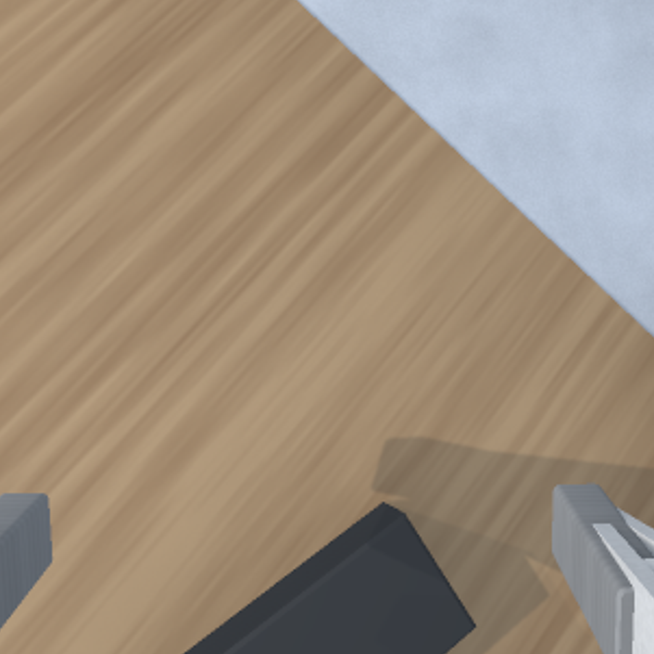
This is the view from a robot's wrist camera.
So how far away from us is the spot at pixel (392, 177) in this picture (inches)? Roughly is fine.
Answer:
9 in
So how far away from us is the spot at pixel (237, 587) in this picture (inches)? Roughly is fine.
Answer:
8 in
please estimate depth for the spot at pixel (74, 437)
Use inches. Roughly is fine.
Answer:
8 in
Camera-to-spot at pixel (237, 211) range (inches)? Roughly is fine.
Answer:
8 in
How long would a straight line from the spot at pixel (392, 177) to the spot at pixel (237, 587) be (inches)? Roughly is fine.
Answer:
5 in
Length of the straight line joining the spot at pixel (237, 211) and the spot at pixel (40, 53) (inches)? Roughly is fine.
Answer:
3 in
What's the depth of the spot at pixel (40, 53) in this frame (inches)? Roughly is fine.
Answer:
8 in
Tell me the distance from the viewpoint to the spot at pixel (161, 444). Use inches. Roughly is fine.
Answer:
8 in
